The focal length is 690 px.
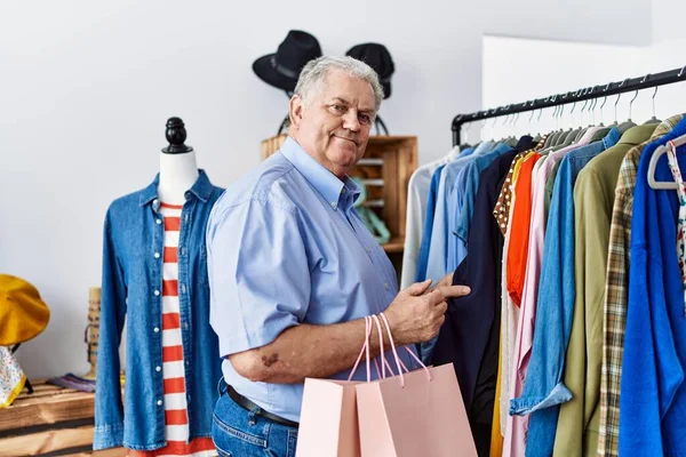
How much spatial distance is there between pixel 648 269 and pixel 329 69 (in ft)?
2.46

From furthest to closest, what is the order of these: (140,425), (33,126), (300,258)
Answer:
(33,126) → (140,425) → (300,258)

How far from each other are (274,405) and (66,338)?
1.72 m

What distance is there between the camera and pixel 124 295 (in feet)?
6.63

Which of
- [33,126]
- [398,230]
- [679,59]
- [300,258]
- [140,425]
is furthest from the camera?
[679,59]

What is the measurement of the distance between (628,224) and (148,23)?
218cm

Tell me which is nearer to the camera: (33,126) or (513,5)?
(33,126)

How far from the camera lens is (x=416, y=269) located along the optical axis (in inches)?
89.7

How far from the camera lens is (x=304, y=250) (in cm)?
128

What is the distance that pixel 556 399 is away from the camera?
1.44 meters

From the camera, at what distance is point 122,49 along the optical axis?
2820 mm

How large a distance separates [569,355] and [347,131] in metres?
0.67

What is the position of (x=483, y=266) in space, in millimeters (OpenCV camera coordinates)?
(358, 98, 1777)

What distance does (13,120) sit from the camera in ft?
8.63

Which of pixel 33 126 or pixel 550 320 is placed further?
pixel 33 126

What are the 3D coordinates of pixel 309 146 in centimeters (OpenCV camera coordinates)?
(-7, -17, 147)

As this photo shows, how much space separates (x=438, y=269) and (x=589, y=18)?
92.9 inches

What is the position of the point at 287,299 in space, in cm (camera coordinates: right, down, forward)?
(-10, 13, 123)

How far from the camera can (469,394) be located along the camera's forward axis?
1.79 meters

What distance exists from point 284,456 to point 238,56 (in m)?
2.13

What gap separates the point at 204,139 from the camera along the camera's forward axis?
300 cm

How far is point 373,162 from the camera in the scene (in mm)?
3223

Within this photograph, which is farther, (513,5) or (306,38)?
(513,5)
